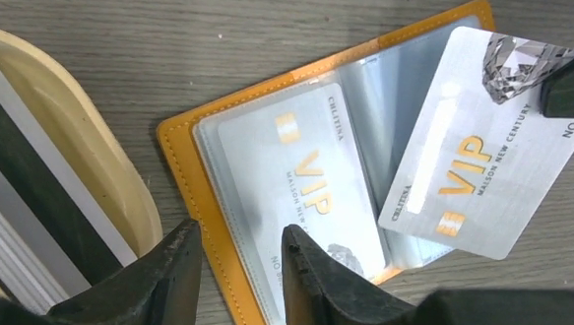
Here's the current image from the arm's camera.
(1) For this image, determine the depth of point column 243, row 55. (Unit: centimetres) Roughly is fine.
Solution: 17
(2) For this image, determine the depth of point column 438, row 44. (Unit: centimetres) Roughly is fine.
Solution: 18
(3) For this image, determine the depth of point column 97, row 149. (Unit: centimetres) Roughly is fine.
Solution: 13
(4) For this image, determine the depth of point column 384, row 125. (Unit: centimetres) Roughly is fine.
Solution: 18
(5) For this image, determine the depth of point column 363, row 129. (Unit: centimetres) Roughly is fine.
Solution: 18
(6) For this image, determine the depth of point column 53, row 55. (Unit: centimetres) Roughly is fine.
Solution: 14
